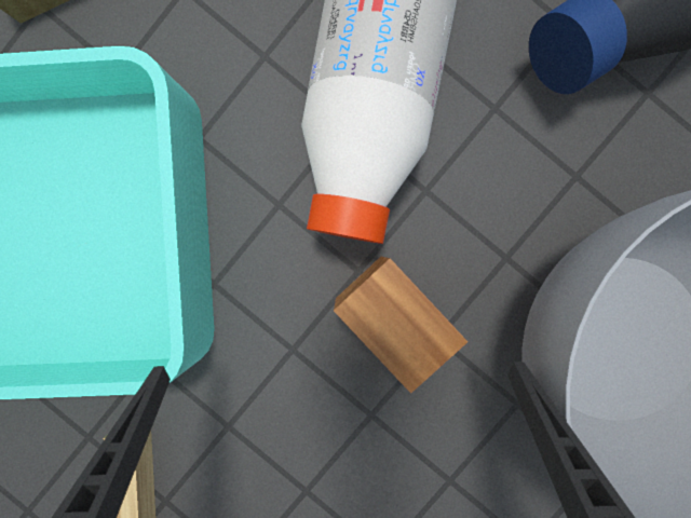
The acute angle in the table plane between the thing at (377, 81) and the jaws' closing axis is 78°.
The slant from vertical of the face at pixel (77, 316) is 90°.
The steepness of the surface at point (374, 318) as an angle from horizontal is 0°.
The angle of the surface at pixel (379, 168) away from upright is 56°.
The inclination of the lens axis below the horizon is 88°.
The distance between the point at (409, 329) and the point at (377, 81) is 0.085 metres.
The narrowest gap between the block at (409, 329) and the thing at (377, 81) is 0.006 metres.
